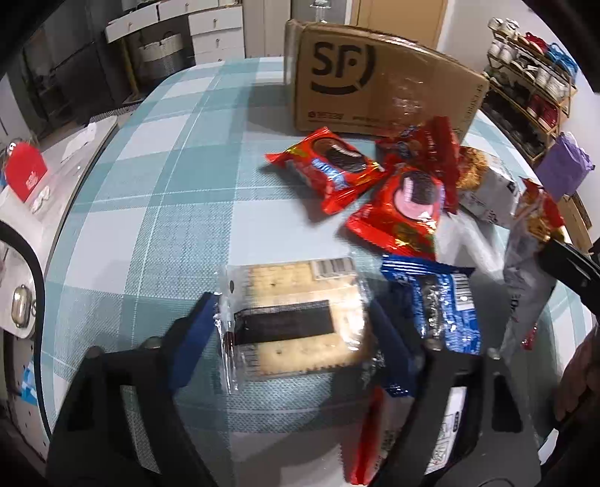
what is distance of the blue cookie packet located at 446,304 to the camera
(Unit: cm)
Approximately 11.5 cm.
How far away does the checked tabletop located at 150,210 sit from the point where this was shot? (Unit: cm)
Looks like 18.4 cm.
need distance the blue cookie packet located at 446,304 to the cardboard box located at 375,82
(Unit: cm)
Somewhere around 20.7 cm.
